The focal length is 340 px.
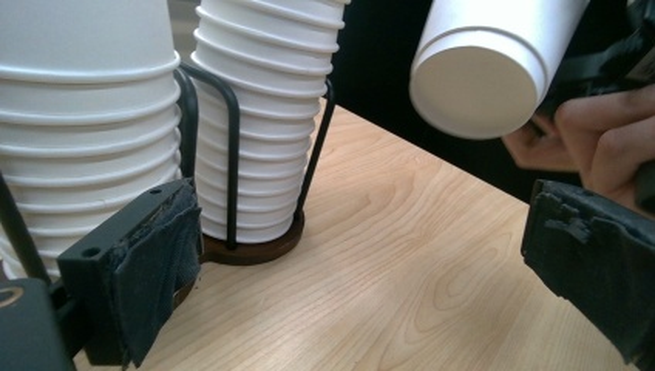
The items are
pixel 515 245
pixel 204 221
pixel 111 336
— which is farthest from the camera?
pixel 515 245

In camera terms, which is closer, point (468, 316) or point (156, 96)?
point (156, 96)

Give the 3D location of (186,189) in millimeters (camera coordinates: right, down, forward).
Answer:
(-36, 1, 86)

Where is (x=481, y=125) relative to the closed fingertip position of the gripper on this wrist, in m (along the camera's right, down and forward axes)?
(0.066, -0.037, 0.050)

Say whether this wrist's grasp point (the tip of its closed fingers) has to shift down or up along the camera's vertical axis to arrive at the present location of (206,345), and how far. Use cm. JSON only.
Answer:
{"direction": "down", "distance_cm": 8.3}

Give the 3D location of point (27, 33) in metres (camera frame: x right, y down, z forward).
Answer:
(-0.094, -0.048, 0.105)

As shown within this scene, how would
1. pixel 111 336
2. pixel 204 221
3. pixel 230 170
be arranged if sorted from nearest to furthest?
pixel 111 336
pixel 230 170
pixel 204 221

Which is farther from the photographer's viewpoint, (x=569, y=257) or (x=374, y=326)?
(x=374, y=326)

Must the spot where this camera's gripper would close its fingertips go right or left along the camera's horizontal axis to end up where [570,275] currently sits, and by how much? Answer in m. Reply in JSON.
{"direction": "right", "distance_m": 0.047}

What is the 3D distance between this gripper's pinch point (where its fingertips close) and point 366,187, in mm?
273

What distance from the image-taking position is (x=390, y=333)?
0.731 feet

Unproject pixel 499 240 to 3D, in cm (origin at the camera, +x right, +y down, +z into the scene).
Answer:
(18.2, 5.8, 35.3)

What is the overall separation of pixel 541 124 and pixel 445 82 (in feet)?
0.287

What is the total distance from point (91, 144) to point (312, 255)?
0.177 m

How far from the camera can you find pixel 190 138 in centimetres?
17.0

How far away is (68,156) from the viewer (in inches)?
4.87

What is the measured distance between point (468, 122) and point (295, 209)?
0.515ft

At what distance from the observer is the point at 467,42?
13.9 centimetres

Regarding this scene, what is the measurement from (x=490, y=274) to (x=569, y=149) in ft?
0.515

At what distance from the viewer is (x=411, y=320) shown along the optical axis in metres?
0.235

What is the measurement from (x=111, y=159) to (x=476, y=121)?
0.537ft

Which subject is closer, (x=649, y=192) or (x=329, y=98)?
(x=649, y=192)

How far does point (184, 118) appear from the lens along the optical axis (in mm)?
165

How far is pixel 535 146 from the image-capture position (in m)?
0.206

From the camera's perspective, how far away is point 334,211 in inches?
12.96

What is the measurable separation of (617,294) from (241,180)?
0.190 metres

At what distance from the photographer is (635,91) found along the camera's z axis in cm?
15.4
